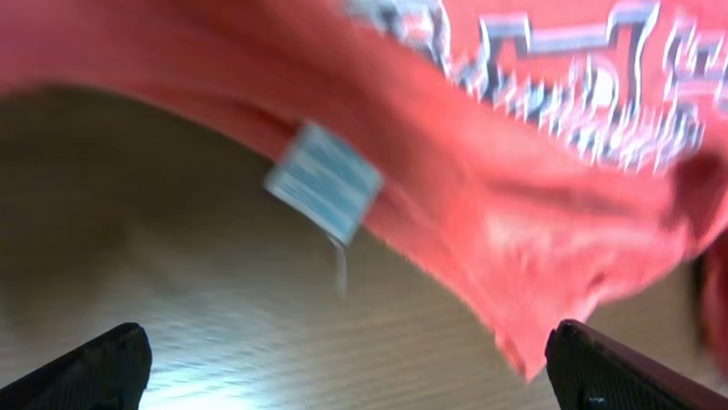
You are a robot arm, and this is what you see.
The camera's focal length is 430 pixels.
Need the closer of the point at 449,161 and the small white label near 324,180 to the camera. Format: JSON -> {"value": "small white label near 324,180"}
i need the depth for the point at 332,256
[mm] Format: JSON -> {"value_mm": 153}
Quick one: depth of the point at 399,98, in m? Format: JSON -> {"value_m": 0.160}
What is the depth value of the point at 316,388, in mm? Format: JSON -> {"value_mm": 151}
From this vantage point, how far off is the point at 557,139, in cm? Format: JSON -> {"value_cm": 20.1}
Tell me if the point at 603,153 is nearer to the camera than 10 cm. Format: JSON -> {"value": false}
